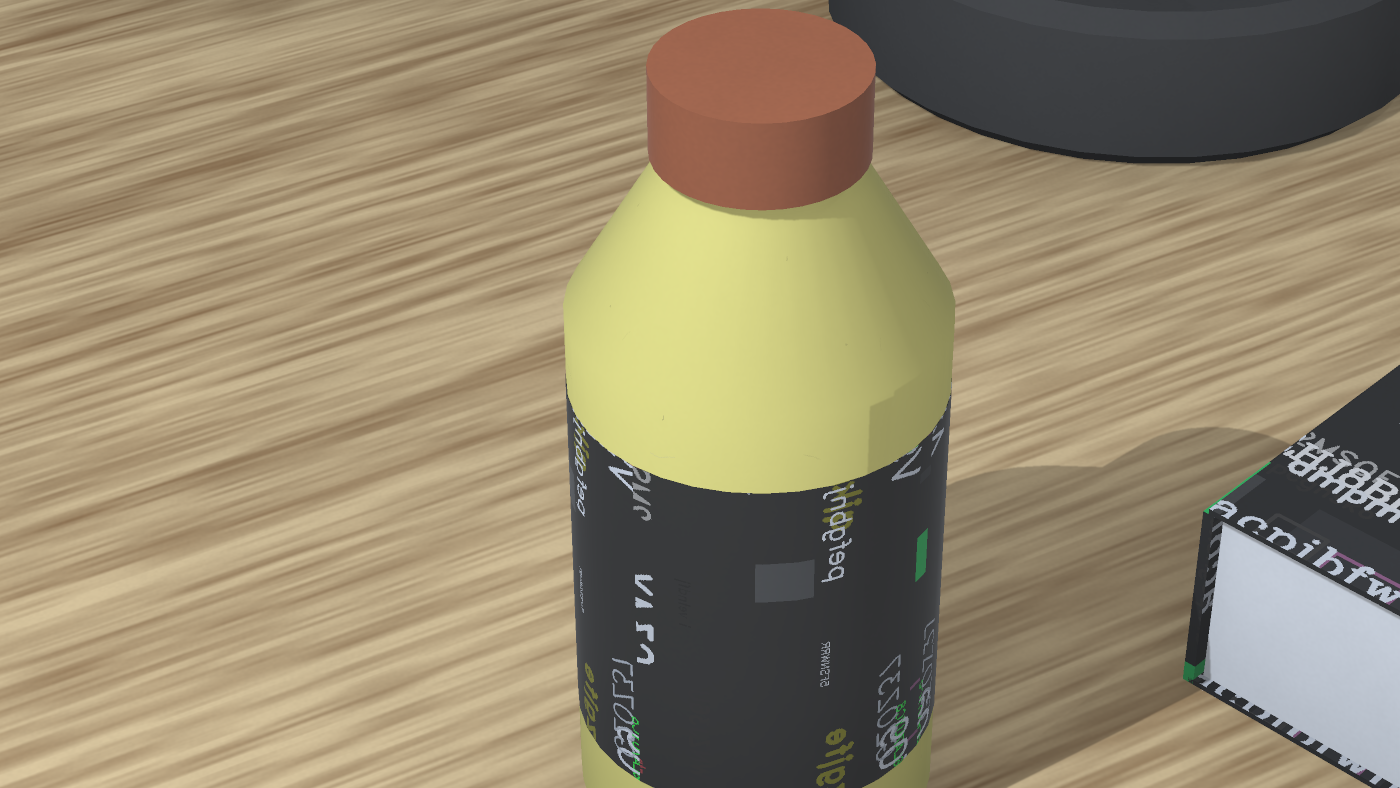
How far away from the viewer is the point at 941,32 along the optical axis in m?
0.592

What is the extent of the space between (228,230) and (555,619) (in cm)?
13.6

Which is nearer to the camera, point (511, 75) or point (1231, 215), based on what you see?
point (1231, 215)

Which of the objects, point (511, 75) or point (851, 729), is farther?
point (511, 75)

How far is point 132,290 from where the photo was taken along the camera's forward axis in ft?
1.835

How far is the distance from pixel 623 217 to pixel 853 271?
33 millimetres

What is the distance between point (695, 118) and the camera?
0.372 meters

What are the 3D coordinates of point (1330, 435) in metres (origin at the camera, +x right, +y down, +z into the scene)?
(0.100, 0.007, 0.462)

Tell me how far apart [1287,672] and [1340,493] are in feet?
0.095

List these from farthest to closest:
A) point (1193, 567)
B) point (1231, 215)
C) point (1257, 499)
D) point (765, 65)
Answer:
1. point (1231, 215)
2. point (1193, 567)
3. point (1257, 499)
4. point (765, 65)

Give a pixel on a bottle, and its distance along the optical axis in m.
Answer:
(758, 431), 0.383 m

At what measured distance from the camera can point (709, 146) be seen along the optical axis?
373 mm

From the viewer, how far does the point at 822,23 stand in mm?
390

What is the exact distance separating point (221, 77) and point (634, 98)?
89mm

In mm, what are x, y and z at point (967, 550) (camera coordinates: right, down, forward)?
(45, 27, 495)

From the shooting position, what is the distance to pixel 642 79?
2.043 ft

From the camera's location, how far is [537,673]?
0.470m

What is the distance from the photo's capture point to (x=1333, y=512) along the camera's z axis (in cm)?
44.6
